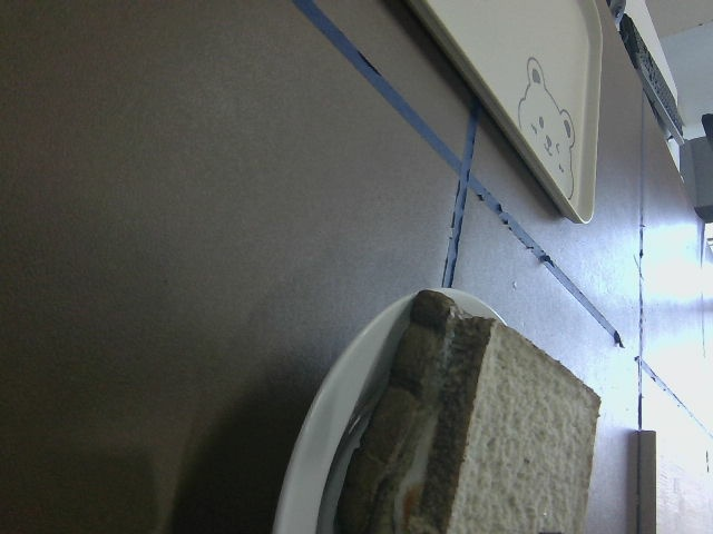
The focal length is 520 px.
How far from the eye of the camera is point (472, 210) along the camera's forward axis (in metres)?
0.32

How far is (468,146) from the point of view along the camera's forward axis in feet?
1.06

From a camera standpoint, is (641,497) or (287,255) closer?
(287,255)

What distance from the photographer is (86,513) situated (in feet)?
0.46

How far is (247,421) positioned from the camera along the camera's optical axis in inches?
7.19

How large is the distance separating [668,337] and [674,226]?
0.19m

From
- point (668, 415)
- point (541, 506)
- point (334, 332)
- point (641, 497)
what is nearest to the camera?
point (541, 506)

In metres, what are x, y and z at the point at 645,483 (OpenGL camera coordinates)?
(0.291, -0.215, -0.520)

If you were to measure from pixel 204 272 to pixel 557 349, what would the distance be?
0.31 meters

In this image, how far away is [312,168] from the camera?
0.22 metres

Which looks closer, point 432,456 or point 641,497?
point 432,456

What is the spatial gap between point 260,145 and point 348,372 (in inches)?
3.67

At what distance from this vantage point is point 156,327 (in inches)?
6.37

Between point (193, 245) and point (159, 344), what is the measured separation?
34 millimetres

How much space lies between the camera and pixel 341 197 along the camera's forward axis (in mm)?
231

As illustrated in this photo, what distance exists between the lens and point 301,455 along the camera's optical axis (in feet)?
0.50

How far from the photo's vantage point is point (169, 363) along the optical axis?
0.536 feet

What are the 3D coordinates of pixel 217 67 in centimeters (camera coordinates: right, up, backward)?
(-5.1, 7.4, -18.8)

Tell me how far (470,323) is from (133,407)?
0.11 metres

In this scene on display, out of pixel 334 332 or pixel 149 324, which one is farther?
pixel 334 332

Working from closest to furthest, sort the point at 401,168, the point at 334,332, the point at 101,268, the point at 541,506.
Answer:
the point at 101,268, the point at 541,506, the point at 334,332, the point at 401,168

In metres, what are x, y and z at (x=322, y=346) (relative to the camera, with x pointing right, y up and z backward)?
(-0.014, -0.031, -0.213)

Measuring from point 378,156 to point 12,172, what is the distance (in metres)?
0.16
